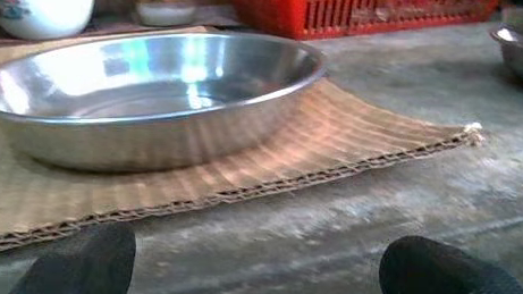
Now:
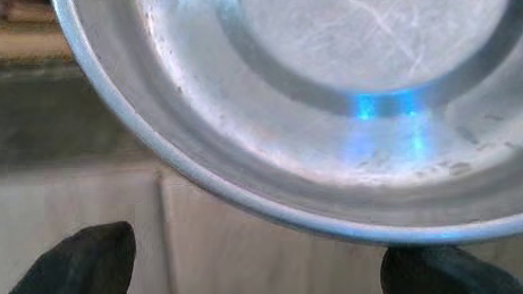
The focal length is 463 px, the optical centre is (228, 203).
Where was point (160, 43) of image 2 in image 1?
out of view
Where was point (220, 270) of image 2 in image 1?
out of view
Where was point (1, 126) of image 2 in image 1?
out of view
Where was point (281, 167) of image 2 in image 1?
out of view
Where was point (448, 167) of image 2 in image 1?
out of view
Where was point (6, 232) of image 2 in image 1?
out of view
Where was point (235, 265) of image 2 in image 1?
out of view
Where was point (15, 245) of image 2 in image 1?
out of view
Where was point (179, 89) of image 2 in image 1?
out of view
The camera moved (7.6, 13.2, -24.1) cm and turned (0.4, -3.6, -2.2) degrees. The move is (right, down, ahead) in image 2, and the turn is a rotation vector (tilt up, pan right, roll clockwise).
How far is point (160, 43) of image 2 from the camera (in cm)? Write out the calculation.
In image 1: out of view, so can't triangulate
Estimated depth ≈ 12.6 cm
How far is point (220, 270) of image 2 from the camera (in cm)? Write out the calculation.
In image 1: out of view, so can't triangulate
Estimated depth ≈ 48.5 cm
